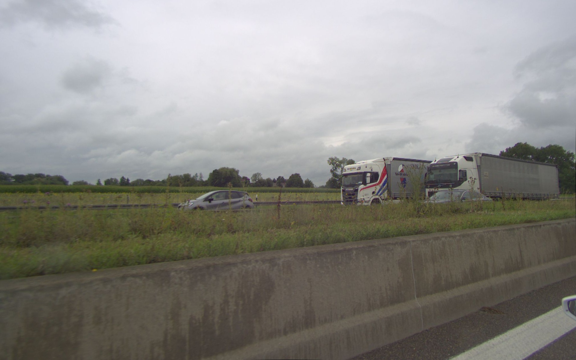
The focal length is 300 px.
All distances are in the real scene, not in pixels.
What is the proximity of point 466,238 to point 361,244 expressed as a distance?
1.81 m

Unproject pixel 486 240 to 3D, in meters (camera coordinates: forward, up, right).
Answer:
(4.04, -0.77, 2.69)

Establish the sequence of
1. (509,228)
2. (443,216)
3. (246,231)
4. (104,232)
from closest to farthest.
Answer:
(104,232), (246,231), (509,228), (443,216)

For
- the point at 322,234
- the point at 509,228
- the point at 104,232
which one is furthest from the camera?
the point at 509,228

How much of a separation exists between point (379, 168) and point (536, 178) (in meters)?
15.1

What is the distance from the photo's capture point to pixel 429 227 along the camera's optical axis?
13.1ft

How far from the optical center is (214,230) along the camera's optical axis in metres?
3.90

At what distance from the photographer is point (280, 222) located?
4345mm

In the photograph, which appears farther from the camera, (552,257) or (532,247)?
(552,257)

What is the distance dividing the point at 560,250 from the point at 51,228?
25.0 ft

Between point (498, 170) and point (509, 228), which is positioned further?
point (498, 170)

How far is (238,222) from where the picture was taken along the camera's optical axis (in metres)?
4.37

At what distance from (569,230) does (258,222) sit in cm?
587

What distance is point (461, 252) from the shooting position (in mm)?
3695

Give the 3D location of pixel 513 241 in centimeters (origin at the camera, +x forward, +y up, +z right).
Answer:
(441, -85, 333)

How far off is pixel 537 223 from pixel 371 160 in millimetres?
17271

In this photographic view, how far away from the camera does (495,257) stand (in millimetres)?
4089

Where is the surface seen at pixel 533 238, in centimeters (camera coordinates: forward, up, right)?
(471, -86, 387)

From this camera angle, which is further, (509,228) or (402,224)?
(509,228)

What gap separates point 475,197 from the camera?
793 centimetres

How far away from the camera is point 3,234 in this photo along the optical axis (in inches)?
125

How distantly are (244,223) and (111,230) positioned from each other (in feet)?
5.49

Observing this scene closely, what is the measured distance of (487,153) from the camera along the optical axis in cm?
2165
